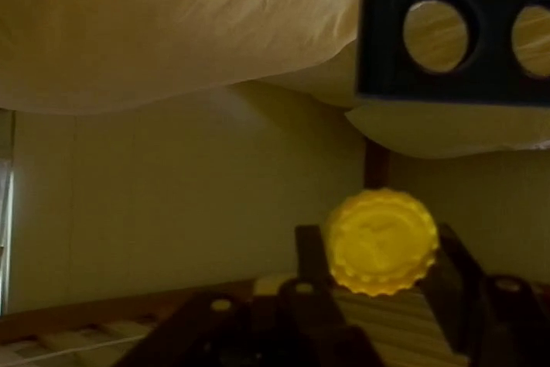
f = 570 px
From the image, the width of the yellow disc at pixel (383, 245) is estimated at 3.0 cm.
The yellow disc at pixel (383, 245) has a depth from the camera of 15.3 cm.
